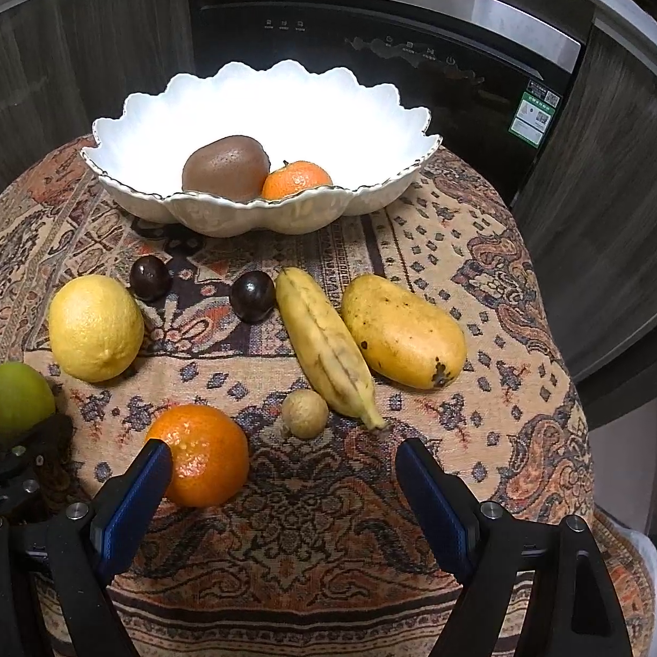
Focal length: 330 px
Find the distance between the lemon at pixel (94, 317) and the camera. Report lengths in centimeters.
14.0 cm

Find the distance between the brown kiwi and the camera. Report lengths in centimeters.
19.0 cm

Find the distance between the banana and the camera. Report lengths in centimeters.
15.3 cm

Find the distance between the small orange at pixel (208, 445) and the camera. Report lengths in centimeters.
12.6 cm

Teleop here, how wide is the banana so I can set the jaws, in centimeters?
2.9 cm

